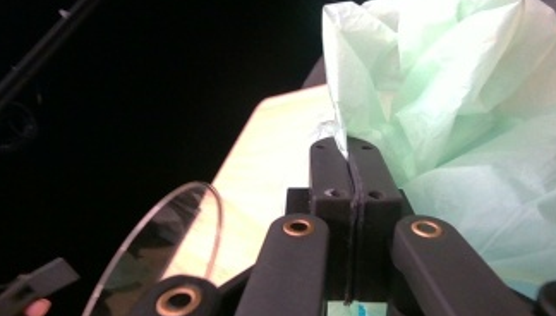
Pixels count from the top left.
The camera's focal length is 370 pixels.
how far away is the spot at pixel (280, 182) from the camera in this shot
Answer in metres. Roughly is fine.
0.52 m

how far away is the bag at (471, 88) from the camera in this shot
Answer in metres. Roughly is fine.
0.12 m

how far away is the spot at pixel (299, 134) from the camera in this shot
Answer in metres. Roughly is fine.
0.56 m

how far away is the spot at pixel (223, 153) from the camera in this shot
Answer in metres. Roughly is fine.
1.31 m

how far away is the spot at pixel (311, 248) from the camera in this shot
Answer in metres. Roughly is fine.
0.07 m

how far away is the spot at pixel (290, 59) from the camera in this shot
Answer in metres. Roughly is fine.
1.48 m

